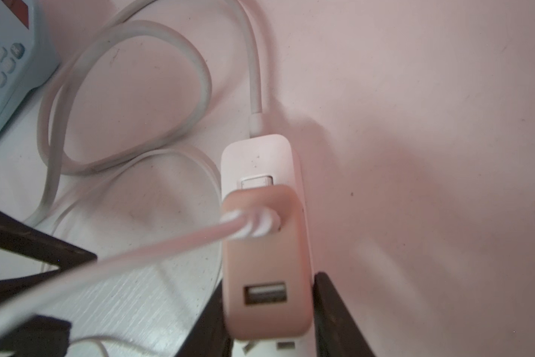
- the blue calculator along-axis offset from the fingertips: 16.7 cm
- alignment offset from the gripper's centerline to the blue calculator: left 24.6 cm and up 4.9 cm
